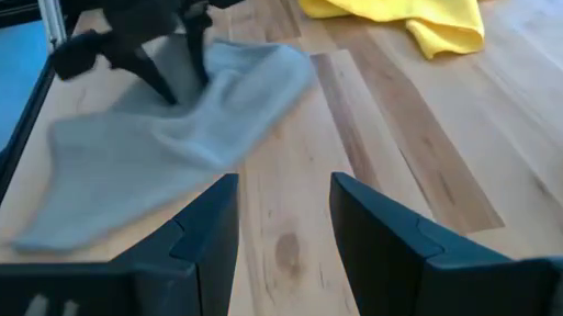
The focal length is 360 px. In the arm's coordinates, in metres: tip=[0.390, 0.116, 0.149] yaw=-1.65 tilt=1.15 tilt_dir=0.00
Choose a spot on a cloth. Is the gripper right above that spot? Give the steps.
Cloth: at (142, 151)
Going straight down, the gripper lands: below the image
Error right in the image ~ -0.144 m
Error up in the image ~ 0.161 m
Image right, in the arm's axes = (cos(yaw), sin(yaw)) = (cos(-1.65), sin(-1.65)) = (-0.079, -0.997)
Image up, in the arm's axes = (-sin(yaw), cos(yaw)) = (0.997, -0.079)
Move = error right * image right + error up * image up = -0.144 * (-0.079, -0.997) + 0.161 * (0.997, -0.079) = (0.172, 0.131) m
Goal = tip + move = (0.390, 0.116) + (0.172, 0.131) = (0.562, 0.247) m
Length of the move = sqrt(0.172**2 + 0.131**2) = 0.216 m
Lined up (within 0.02 m)? 0.216 >= 0.02, so no
